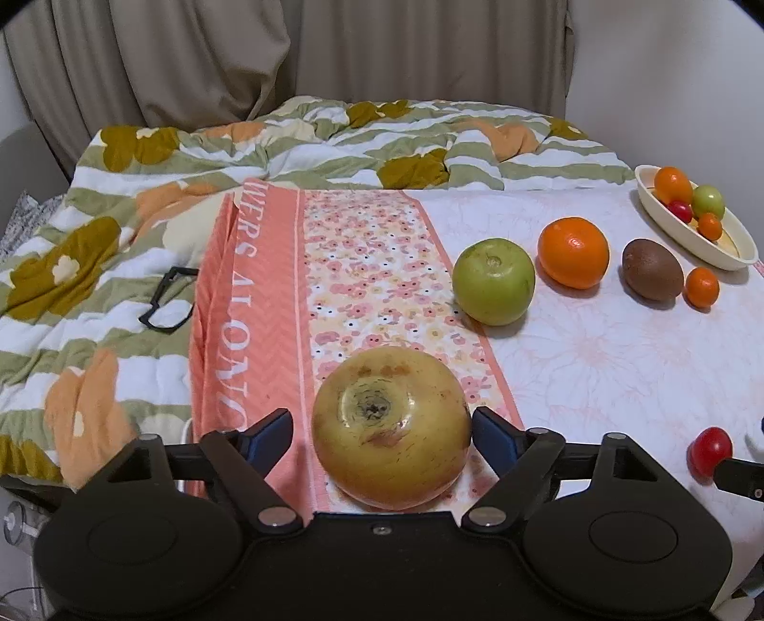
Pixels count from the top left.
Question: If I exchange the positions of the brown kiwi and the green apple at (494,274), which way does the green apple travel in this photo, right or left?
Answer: Right

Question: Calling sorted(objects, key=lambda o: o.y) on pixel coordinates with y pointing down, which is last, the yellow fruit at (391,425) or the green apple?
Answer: The yellow fruit

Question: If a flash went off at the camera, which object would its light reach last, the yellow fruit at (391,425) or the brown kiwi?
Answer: The brown kiwi

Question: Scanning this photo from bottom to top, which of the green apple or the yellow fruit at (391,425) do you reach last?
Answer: The green apple

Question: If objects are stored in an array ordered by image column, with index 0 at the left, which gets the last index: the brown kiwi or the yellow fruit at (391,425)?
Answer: The brown kiwi

